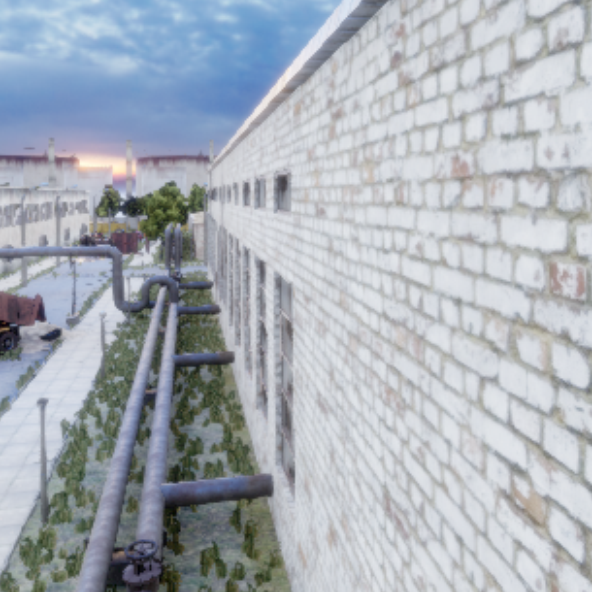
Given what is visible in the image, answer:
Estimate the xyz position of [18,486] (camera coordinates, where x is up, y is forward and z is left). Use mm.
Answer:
(-5638, 20581, 8468)

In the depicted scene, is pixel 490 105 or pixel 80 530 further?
pixel 80 530

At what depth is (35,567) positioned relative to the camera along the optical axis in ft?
52.9

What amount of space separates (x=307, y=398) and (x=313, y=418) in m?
0.57

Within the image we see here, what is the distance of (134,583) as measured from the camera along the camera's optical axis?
13.0m

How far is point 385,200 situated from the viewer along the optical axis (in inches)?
273

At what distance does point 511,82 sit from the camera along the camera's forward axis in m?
4.06

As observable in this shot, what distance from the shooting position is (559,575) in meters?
4.05

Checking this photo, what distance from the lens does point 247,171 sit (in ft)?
73.5

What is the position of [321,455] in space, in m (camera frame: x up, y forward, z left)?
(-2.63, 11.18, -0.46)

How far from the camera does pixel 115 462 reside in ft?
62.0

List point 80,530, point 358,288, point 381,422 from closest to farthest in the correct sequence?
point 381,422 → point 358,288 → point 80,530

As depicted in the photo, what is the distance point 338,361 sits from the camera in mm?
9570

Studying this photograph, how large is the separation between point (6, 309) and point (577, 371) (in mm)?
36526

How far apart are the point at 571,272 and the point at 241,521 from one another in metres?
16.1

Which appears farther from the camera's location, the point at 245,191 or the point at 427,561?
the point at 245,191

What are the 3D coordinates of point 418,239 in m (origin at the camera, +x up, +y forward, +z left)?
(0.57, 6.00, -1.20)

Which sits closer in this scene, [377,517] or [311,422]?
[377,517]

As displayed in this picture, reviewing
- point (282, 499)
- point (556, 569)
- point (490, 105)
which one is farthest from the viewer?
point (282, 499)

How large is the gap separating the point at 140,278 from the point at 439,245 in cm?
6491

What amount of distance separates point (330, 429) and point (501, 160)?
22.4 feet

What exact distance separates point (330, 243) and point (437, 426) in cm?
441

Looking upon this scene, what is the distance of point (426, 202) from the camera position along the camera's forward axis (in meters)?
5.74
